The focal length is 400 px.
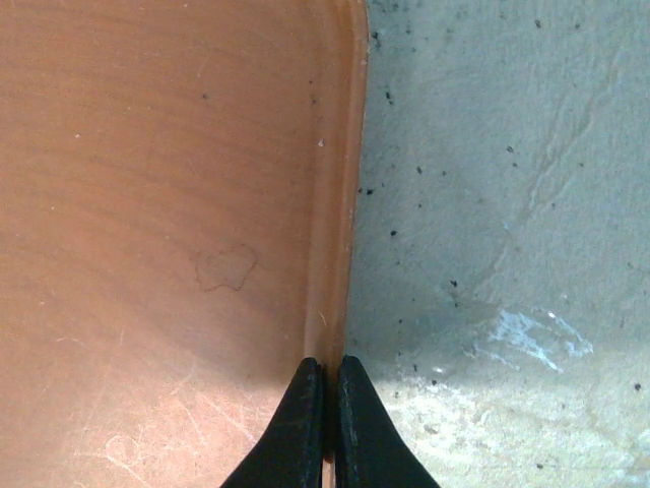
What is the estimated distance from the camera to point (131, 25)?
3.59 inches

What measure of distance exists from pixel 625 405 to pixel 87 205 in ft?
0.470

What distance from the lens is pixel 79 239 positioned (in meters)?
0.102

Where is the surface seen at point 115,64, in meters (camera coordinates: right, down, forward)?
(-0.049, -0.042, 0.093)

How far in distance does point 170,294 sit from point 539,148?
0.314ft

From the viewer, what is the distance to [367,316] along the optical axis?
9.9 centimetres

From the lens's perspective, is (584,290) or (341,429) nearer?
(341,429)

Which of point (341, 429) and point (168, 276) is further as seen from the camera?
point (168, 276)

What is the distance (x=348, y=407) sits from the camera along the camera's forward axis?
0.068 meters

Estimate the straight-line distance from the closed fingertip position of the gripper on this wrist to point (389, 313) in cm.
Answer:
2.1

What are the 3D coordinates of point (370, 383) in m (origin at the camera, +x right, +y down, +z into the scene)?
(0.009, 0.028, 0.078)

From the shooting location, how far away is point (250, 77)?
91mm

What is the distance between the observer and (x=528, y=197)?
0.091 metres

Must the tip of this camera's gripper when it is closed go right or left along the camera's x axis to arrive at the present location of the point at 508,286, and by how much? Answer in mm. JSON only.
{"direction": "right", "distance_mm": 42}

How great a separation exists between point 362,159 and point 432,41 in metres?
0.030

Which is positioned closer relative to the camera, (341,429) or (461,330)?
(341,429)

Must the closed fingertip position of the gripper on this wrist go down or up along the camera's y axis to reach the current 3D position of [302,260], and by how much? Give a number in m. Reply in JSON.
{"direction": "up", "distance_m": 0.028}

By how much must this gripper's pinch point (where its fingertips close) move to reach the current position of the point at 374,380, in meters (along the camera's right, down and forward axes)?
(0.011, 0.003, 0.006)

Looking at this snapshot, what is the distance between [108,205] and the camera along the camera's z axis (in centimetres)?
9.9

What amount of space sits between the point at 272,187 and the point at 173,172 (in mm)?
25

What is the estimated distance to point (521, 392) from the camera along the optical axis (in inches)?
3.90

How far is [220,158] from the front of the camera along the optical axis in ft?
0.310

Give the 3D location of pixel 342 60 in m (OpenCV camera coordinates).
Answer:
(0.004, -0.040, 0.088)

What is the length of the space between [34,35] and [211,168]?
0.052 metres

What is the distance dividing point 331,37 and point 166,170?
0.163 ft
